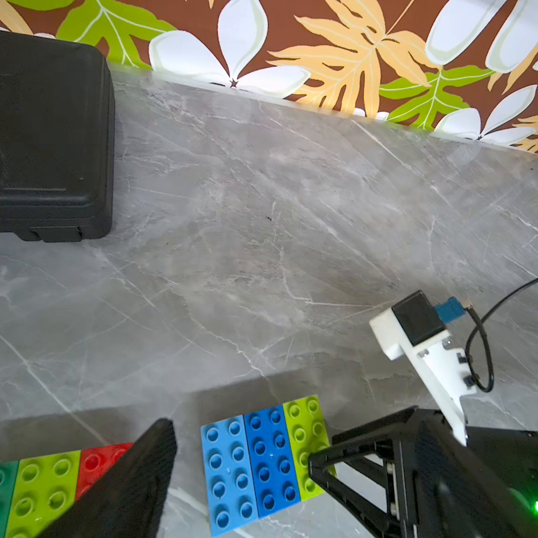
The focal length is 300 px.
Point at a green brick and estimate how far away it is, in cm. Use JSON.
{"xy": [44, 492], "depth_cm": 17.9}
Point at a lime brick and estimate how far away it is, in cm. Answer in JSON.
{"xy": [304, 419], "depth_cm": 24.2}
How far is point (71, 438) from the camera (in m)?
0.22
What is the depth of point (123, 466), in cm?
7.3
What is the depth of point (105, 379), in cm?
24.5
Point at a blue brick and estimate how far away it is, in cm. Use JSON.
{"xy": [232, 507], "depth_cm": 20.3}
